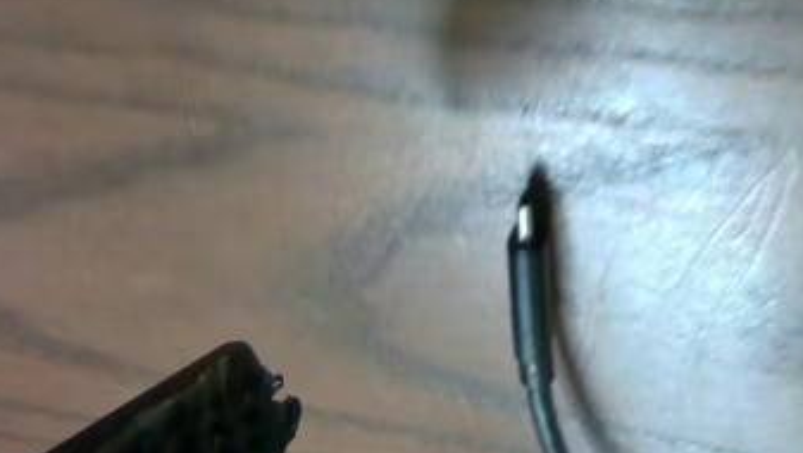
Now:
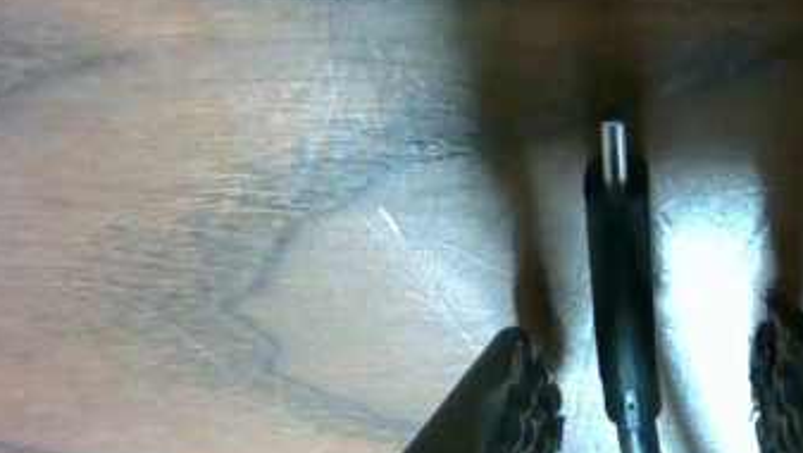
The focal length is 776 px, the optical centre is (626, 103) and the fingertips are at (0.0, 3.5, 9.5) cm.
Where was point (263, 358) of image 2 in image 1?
[364, 325]
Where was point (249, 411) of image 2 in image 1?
[348, 362]
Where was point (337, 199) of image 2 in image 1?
[430, 226]
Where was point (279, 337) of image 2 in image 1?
[378, 312]
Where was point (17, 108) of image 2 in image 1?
[236, 157]
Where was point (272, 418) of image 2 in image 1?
[363, 368]
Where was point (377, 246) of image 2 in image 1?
[451, 258]
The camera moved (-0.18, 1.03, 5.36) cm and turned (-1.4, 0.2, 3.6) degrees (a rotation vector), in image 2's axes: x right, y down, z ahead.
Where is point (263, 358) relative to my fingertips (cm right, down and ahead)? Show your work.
In image 1: (364, 325)
Lens distortion: small
Corrected for the turn = (364, 325) rotated by (1.4, -0.2, -3.6) degrees = (377, 321)
Shift in x = 377 - 263 = 114 px
Pixels from centre = 377 - 626 = -249 px
Depth = (focal length * move right - pixels from centre * move ahead) / shift = (776 * (-0.18) - (-249) * 5.36) / 114 = (-139.68 - (-1334.64)) / 114 = 1194.96 / 114 = 10.5 cm
Right of the camera = (x - centre x) * depth / focal length = (263 - 626) * 10.5 / 776 = -4.9 cm
Down from the camera = (y - centre y) * depth / focal length = (358 - 103) * 10.5 / 776 = 3.5 cm
From the fingertips = (right, down, depth) - fingertips = (-4.9, 3.5, 10.5) - (0.0, 3.5, 9.5) = (-4.9, 0.0, 1.0) cm
If I closed now, would that point be between the fingertips? maybe
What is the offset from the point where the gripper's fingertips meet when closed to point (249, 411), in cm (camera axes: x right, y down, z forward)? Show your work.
In image 1: (348, 362)
Lens distortion: small
Corrected for the turn = (348, 362) rotated by (1.4, -0.2, -3.6) degrees = (363, 358)
Shift in x = 363 - 249 = 114 px
Pixels from centre = 363 - 626 = -263 px
Depth = (focal length * move right - pixels from centre * move ahead) / shift = (776 * (-0.18) - (-263) * 5.36) / 114 = (-139.68 - (-1409.68)) / 114 = 1270 / 114 = 11.1 cm
Right of the camera = (x - centre x) * depth / focal length = (249 - 626) * 11.1 / 776 = -5.4 cm
Down from the camera = (y - centre y) * depth / focal length = (411 - 103) * 11.1 / 776 = 4.4 cm
From the fingertips = (right, down, depth) - fingertips = (-5.4, 4.4, 11.1) - (0.0, 3.5, 9.5) = (-5.4, 0.9, 1.6) cm
If I closed now, would that point be between the fingertips? no
